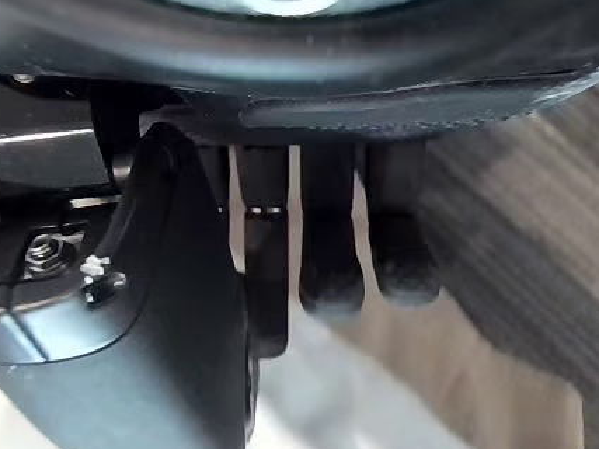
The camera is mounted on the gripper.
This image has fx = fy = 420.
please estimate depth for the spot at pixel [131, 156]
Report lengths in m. 0.058 m
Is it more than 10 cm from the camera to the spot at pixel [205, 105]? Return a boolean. false
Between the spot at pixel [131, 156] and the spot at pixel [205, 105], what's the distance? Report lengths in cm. 1.7 cm
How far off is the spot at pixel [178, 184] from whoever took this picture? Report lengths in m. 0.061 m
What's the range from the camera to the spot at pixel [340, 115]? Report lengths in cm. 6.7 cm
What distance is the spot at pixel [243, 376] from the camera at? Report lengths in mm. 81 mm
